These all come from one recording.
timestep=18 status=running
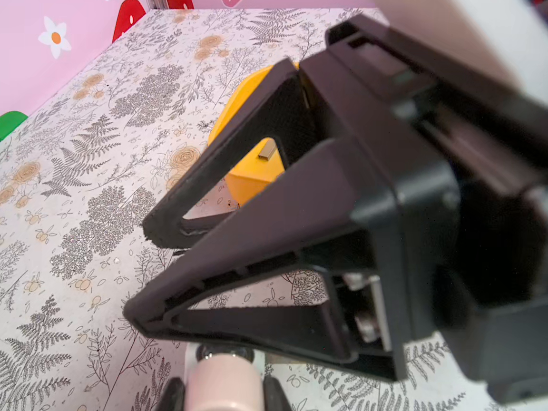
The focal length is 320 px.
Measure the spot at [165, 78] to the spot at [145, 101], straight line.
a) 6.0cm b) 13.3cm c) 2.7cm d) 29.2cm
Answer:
a)
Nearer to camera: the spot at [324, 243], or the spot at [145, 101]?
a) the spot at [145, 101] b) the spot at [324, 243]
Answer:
b)
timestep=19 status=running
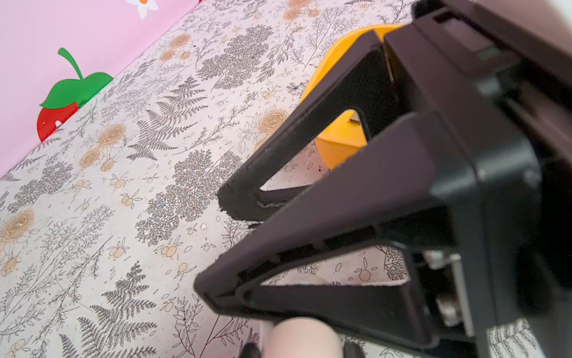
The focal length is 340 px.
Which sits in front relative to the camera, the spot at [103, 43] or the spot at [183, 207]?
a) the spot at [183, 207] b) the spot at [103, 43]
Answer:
a)
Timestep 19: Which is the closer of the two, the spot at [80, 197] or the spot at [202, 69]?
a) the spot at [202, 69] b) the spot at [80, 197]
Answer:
b)
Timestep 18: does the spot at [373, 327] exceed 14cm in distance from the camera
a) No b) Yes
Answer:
a)
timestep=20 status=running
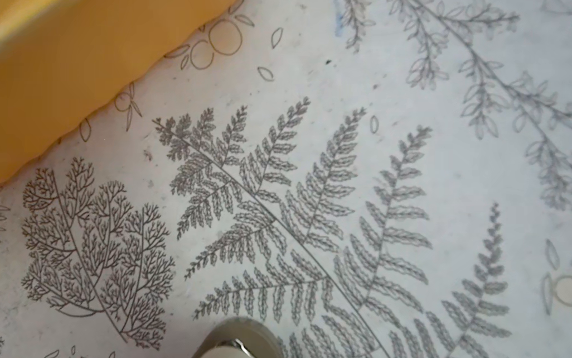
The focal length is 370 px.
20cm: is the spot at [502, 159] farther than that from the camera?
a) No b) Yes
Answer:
a)
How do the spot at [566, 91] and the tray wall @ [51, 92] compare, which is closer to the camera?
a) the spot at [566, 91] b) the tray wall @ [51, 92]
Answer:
b)
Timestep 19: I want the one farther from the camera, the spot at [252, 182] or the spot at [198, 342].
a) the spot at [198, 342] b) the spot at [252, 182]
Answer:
a)
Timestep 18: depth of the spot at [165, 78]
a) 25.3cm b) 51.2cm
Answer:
b)
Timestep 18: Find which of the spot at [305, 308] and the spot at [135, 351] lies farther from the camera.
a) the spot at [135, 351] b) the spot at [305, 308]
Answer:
a)
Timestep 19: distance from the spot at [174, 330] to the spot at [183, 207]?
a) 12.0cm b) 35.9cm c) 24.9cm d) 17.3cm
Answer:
a)
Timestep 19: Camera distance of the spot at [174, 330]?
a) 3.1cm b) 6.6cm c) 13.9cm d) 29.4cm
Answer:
d)
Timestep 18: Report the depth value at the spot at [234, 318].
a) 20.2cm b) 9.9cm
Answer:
b)
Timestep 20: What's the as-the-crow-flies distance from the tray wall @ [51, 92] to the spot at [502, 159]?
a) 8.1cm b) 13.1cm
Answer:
b)
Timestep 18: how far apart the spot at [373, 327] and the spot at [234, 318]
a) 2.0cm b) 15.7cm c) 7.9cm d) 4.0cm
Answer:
d)
